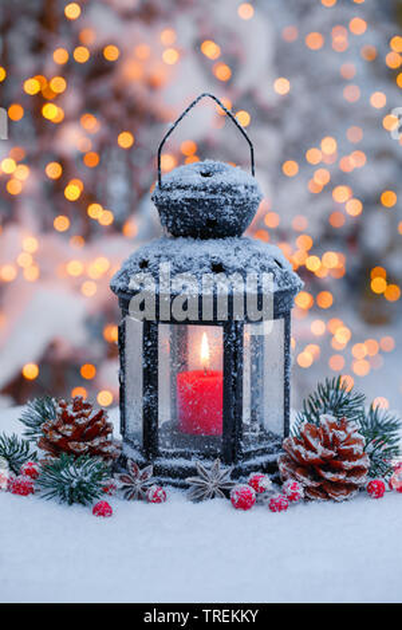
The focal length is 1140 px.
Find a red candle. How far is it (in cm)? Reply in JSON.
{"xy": [200, 398], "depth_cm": 73.7}
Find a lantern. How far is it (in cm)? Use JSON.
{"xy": [205, 327], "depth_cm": 72.7}
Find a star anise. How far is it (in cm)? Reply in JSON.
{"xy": [209, 481], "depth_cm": 71.9}
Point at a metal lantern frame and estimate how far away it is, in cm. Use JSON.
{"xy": [232, 370], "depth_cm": 72.1}
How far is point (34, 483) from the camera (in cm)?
73.8
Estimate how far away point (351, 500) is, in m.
0.725
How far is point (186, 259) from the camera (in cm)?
72.1
